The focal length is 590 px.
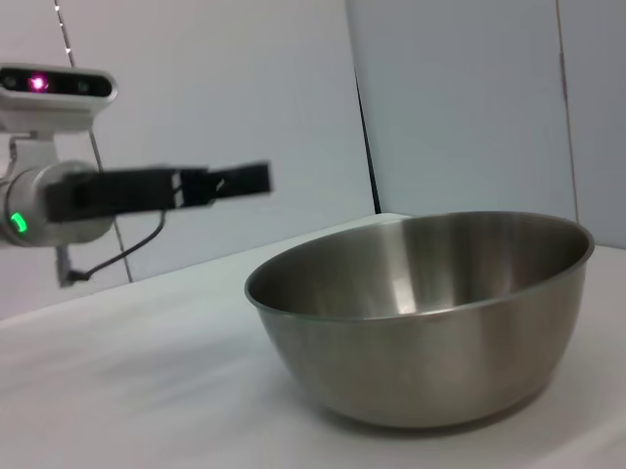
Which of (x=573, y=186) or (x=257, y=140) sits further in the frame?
(x=257, y=140)

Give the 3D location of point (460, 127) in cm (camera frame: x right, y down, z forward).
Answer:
(18.3, -14.1, 77.3)

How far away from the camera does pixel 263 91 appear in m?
0.876

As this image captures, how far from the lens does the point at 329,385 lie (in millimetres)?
339

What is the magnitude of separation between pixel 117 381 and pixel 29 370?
0.394 ft

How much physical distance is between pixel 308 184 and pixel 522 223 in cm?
55.4

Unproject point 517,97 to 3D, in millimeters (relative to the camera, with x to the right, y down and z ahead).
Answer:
(224, -157, 674)

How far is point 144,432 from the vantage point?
1.350 feet

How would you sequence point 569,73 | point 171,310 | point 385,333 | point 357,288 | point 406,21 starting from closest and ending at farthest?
point 385,333 < point 357,288 < point 569,73 < point 171,310 < point 406,21

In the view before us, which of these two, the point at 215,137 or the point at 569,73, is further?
the point at 215,137

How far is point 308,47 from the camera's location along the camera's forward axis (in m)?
0.897

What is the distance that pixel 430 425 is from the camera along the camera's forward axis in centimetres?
33.6

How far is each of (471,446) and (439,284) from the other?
143 millimetres

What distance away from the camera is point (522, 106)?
67.3 cm

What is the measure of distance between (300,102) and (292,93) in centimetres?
1.8

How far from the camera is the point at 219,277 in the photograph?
77.7 centimetres

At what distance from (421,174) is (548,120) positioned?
0.825 ft

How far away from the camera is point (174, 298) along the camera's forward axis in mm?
721

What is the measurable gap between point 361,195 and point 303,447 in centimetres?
65.7

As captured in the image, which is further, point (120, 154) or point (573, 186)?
point (120, 154)

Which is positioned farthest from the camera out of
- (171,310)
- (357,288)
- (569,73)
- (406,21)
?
(406,21)

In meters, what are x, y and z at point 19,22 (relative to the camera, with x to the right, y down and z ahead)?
(-0.367, -0.261, 0.730)

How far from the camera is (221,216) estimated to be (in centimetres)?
88.0
